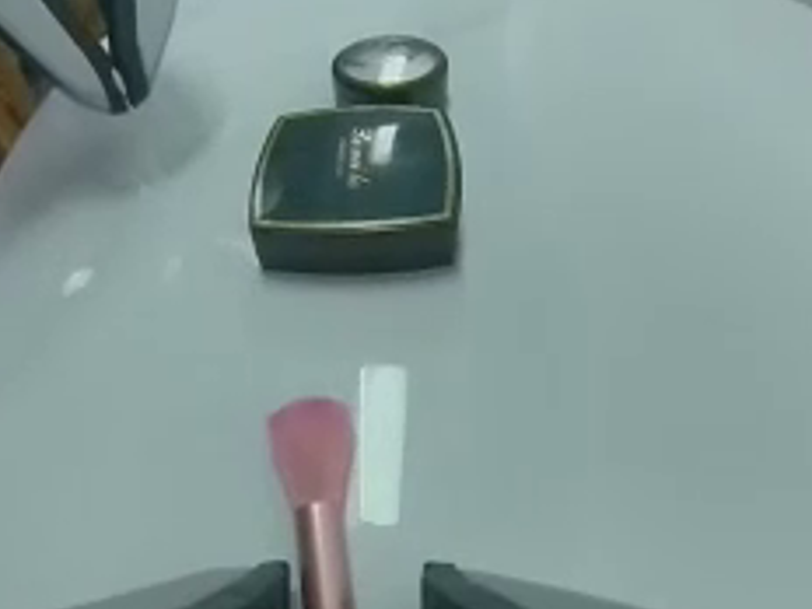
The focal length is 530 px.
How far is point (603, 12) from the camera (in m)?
0.271
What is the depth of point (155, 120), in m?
0.230
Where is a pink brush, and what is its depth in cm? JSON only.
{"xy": [313, 439], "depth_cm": 12.5}
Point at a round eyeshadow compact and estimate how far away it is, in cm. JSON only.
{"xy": [383, 71], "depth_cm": 20.4}
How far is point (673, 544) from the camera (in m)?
0.108
